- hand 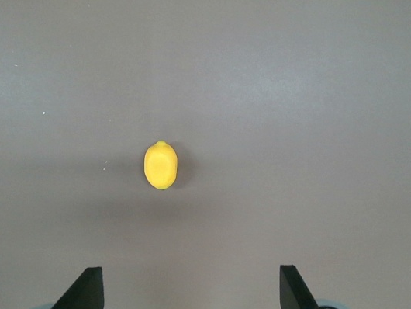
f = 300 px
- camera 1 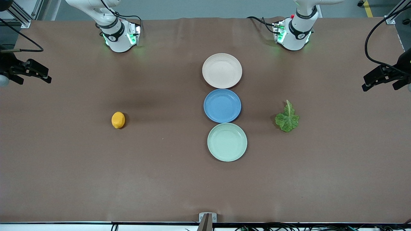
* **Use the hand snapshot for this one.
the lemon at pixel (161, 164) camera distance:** 54.0 cm.
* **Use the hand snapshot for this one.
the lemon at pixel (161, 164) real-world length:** 9.0 cm.
